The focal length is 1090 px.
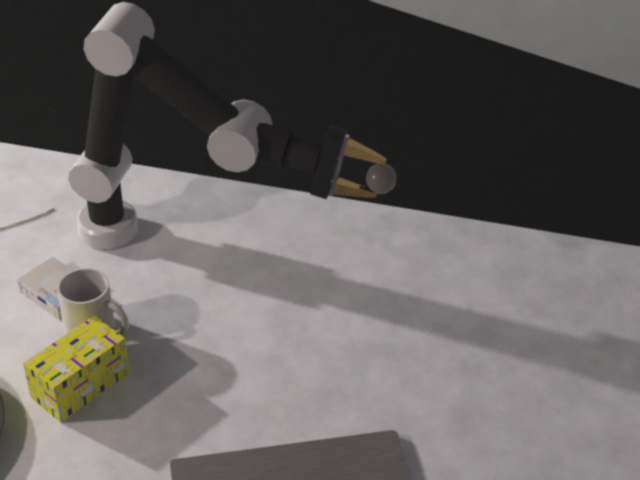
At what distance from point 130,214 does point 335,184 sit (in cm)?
38.6

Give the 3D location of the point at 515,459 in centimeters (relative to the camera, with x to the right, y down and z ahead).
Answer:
(26.1, 29.3, 146.0)

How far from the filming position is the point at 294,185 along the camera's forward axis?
3.114 m

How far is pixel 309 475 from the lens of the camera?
1.415 metres

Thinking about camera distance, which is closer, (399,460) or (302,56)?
(399,460)

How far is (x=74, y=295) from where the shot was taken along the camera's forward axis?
5.244 feet

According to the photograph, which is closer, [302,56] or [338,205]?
[338,205]

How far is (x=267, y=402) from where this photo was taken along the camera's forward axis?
4.985 ft

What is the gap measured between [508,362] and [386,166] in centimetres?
33.8

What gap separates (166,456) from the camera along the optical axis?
144.5 centimetres

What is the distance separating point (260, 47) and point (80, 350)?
7.598 ft

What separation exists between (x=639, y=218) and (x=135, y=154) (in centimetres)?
145.0

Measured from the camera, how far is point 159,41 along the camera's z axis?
366.3cm

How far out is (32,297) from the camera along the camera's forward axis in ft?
5.393

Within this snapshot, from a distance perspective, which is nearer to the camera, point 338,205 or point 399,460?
point 399,460

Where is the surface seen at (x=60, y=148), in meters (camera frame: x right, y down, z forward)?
(-0.761, -0.268, 3.208)

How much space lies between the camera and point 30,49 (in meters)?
3.601
